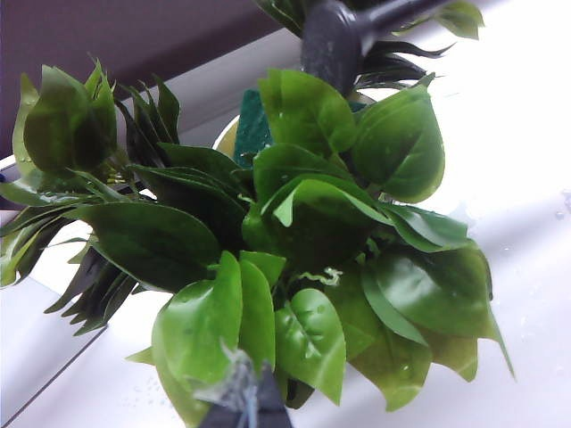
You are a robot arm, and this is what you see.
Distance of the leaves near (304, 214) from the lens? 17.5 cm
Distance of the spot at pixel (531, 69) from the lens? 48.4 cm
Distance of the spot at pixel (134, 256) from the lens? 19.2 cm
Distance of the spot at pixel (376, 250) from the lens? 19.8 cm
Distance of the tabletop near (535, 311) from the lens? 35.7 cm
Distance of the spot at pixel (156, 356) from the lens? 18.8 cm
